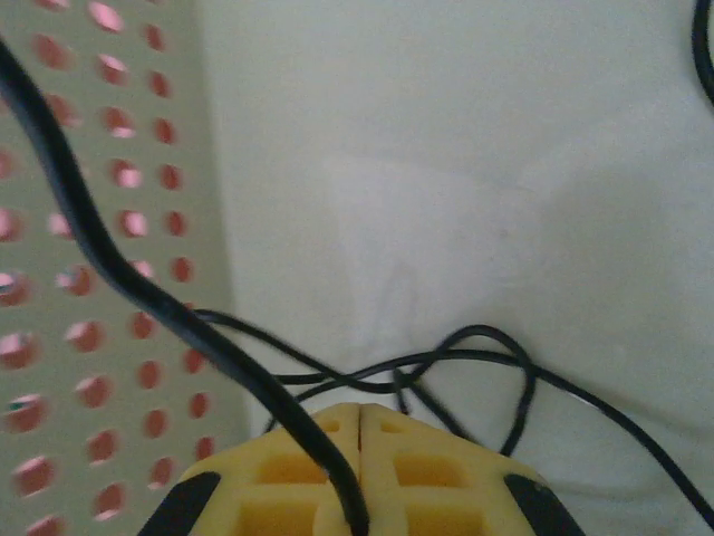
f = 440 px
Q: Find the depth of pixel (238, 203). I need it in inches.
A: Depth: 6.0 inches.
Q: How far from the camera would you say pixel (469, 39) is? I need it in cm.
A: 11.1 centimeters.
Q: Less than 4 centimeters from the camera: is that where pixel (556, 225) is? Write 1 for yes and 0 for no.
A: 0
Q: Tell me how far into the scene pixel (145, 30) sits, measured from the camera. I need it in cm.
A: Its depth is about 13.8 centimeters.
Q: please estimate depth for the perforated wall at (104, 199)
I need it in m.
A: Depth: 0.123 meters.
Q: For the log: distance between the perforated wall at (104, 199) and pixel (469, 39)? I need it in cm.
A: Close to 10.8 centimeters.
